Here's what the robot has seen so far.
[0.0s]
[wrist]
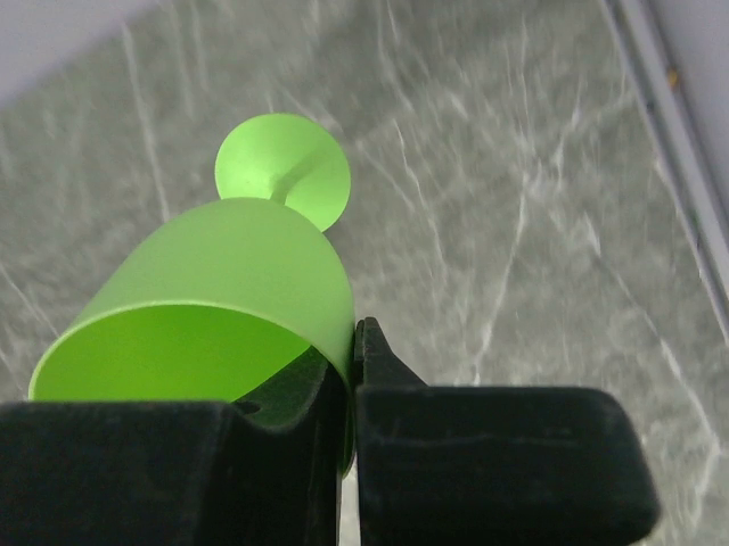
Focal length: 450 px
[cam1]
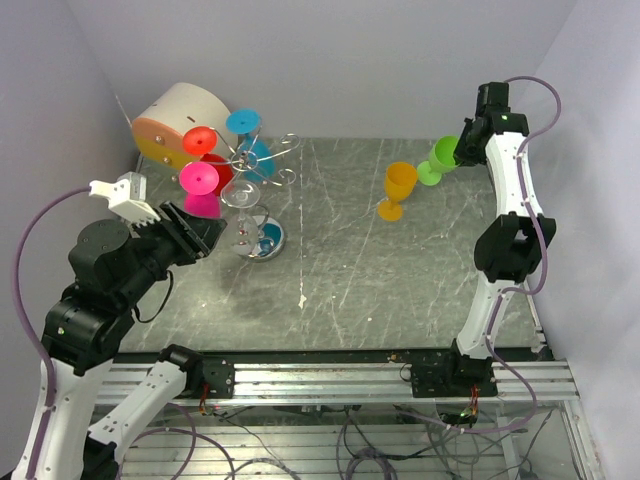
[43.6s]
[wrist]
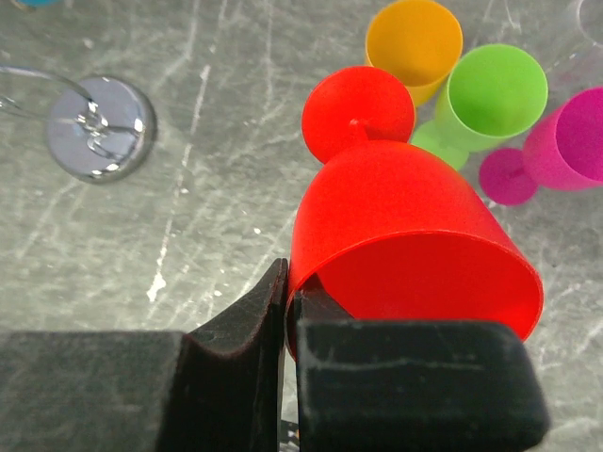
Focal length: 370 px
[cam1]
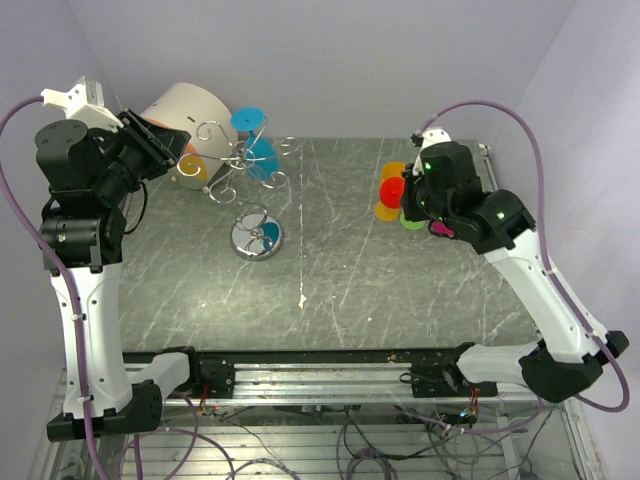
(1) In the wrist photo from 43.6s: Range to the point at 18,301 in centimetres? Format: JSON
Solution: {"result_cm": 49.0}
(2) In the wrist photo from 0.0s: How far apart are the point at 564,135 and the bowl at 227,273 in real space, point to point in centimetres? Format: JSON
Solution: {"result_cm": 28.6}
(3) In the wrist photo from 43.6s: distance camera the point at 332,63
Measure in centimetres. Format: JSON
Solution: {"result_cm": 49.4}
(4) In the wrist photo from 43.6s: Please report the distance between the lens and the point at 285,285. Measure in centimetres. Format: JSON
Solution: {"result_cm": 11.7}
